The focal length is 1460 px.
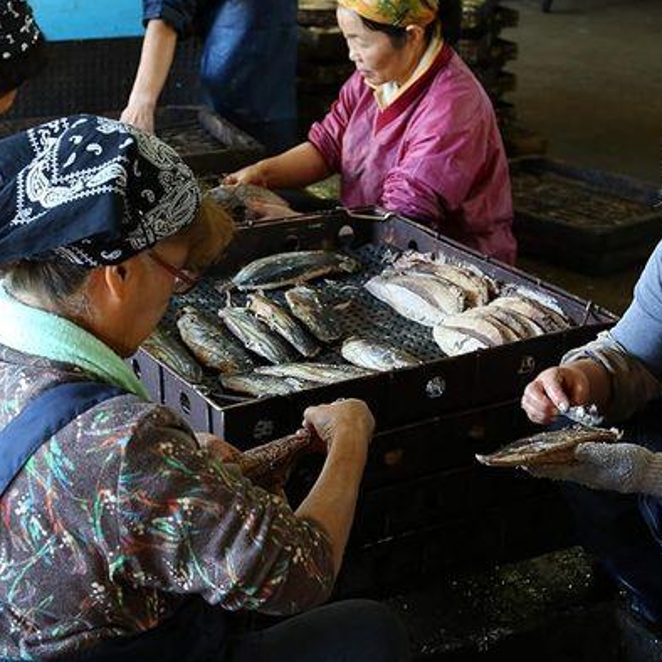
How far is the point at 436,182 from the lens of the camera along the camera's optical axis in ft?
13.4

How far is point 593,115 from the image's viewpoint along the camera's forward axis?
869 centimetres

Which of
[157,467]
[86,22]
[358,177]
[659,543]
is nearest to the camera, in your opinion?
[157,467]

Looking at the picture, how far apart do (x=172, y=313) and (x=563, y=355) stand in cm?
98

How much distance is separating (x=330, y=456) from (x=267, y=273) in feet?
4.19

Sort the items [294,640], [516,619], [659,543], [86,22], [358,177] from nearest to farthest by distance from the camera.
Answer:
[294,640], [659,543], [516,619], [358,177], [86,22]

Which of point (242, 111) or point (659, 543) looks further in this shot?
point (242, 111)

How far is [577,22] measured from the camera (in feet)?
36.8

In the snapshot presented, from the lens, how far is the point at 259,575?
2.10 metres

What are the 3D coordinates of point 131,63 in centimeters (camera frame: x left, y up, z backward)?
(81, 109, -596)

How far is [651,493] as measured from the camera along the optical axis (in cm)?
274

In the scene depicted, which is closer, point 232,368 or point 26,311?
point 26,311

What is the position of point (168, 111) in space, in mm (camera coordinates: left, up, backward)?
(640, 867, -5801)

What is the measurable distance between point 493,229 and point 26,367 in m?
2.38

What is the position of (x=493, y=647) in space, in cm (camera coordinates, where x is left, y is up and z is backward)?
(-34, -66, -304)

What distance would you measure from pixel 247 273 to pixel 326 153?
98cm

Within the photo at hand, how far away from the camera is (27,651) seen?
2.11 meters

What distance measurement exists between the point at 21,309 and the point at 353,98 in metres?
2.61

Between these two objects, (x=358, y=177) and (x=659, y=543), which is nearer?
(x=659, y=543)

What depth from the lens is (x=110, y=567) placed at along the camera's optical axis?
2.05 meters

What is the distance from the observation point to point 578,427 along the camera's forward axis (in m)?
2.93

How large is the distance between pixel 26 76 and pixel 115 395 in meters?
1.71

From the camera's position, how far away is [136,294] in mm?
2141
